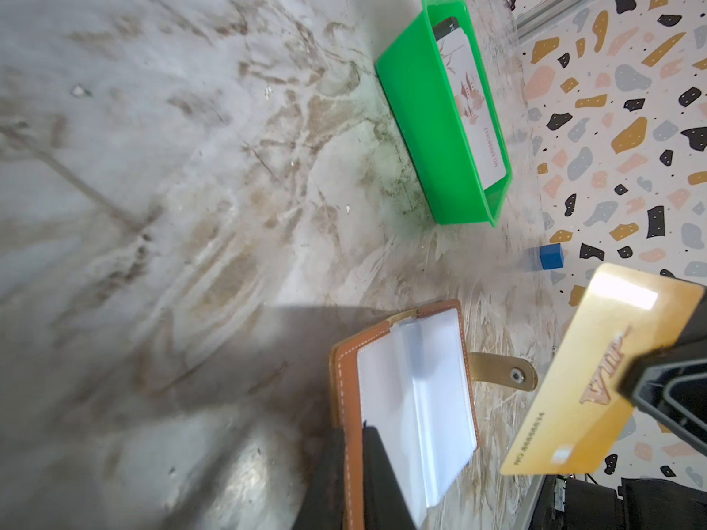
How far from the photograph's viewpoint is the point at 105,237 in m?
0.08

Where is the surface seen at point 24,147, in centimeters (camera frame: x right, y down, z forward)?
(-7.7, -2.6, 7.2)

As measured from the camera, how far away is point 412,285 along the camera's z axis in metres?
0.19

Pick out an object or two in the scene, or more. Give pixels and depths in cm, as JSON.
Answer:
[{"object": "gold credit card", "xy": [577, 380], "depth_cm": 10.9}]

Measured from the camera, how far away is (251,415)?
10.2 centimetres

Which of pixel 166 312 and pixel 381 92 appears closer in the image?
pixel 166 312

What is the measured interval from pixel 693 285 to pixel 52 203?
0.20 metres

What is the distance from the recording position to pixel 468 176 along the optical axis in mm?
190

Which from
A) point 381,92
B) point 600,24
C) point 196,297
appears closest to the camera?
point 196,297

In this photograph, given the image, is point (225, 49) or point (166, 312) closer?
point (166, 312)

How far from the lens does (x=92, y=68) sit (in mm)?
84

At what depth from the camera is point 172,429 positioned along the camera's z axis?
0.08 meters

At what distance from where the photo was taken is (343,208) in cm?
15.2

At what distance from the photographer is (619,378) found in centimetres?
11.4

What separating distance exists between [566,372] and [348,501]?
89mm

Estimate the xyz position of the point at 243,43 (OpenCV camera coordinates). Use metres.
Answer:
(-0.044, -0.082, 0.122)

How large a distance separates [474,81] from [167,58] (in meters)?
0.18

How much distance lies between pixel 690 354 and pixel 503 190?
0.498ft
